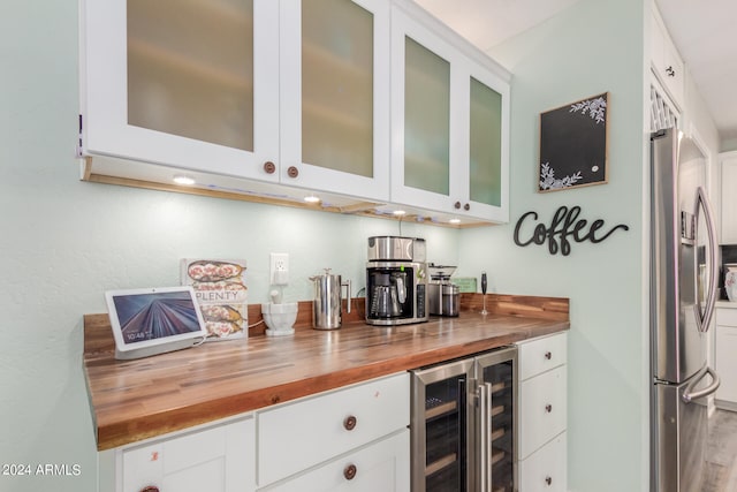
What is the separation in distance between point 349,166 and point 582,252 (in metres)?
1.31

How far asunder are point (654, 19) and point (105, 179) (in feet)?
8.61

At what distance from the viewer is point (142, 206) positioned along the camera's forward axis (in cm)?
124

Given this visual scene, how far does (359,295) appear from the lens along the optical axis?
1873 mm

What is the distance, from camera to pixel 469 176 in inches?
76.4

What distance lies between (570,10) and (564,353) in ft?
5.99

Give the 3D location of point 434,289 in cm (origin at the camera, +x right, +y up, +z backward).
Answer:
(38, -25, -213)

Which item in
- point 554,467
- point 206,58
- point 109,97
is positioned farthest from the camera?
point 554,467

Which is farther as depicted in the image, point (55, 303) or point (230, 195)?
point (230, 195)

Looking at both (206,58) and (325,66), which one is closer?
(206,58)

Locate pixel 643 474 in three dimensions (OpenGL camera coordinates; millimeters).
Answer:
(1244, -1033, -1668)

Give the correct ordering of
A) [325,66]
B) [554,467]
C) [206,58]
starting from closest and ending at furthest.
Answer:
[206,58], [325,66], [554,467]

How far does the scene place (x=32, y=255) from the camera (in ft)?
3.46

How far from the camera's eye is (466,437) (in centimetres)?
132

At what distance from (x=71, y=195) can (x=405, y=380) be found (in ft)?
3.80

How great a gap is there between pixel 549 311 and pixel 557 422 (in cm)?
55

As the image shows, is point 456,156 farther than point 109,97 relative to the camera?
Yes

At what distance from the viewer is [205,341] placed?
1.29 meters

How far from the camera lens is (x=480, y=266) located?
232cm

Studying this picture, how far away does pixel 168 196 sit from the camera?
50.8 inches

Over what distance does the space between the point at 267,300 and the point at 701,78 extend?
11.6 ft

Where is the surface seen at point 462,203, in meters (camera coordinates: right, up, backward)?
(0.48, 0.22, -1.88)

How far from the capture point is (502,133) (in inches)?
85.1
